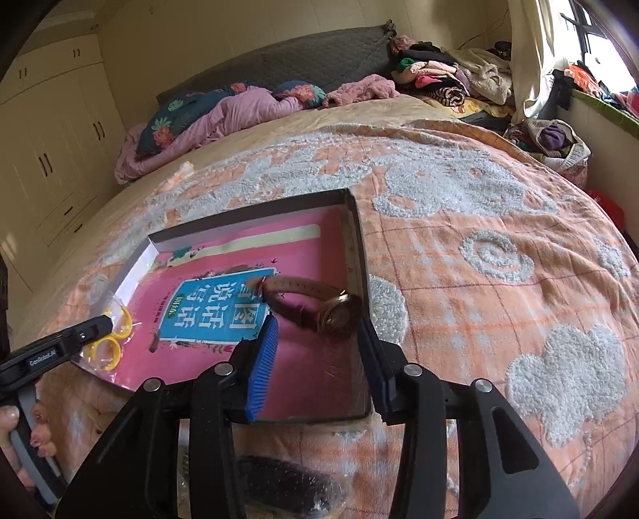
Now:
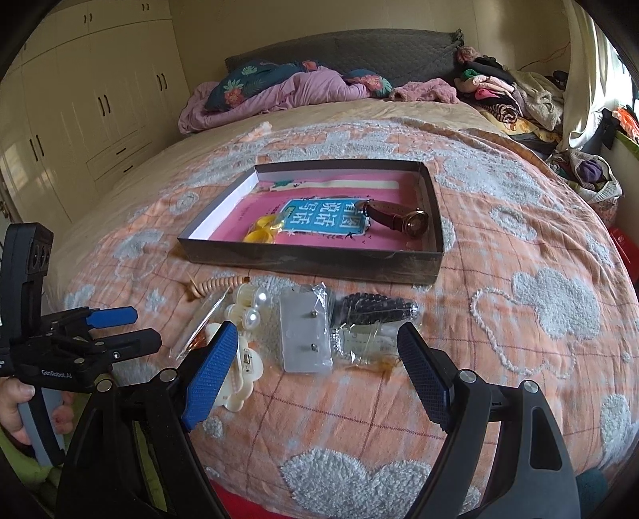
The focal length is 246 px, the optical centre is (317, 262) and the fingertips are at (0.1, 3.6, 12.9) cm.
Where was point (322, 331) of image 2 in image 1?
out of view
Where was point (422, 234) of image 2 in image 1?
[351, 332]
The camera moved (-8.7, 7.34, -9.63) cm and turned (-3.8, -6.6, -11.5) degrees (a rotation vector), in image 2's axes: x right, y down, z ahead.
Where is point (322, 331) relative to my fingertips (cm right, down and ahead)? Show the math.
Same point in image 1: out of view, so can't triangulate
Estimated depth ≈ 17.8 cm
Right of the camera ≈ 0.4 cm
Down from the camera ≈ 5.2 cm
Offset = (right, down, depth) − fingertips = (0.4, 5.2, 17.8) − (0.1, 3.6, 12.9) = (0.3, 1.6, 4.9) cm
Would closing now pinch that exact spot? no
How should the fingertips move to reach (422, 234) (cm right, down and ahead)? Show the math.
Same point in image 1: (351, 332)
Lens distortion: small
With the camera's turn undone = (351, 332) rotated by (3.8, 6.6, 11.5) degrees = (366, 324)
Disparity in y = 324 − 234 = 90 px
Pixels from centre = 324 − 262 = 62 px
Depth = (focal length × move down − pixels from centre × move ahead) / disparity = (246 × 7.34 − 62 × (-9.63)) / 90 = (1805.64 − (-597.06)) / 90 = 2402.7 / 90 = 26.7 cm
Right of the camera ≈ 12.3 cm
Down from the camera ≈ -3.2 cm
Offset = (right, down, depth) − fingertips = (12.3, -3.2, 26.7) − (0.1, 3.6, 12.9) = (12.2, -6.8, 13.8) cm
Would closing now pinch that exact spot? no
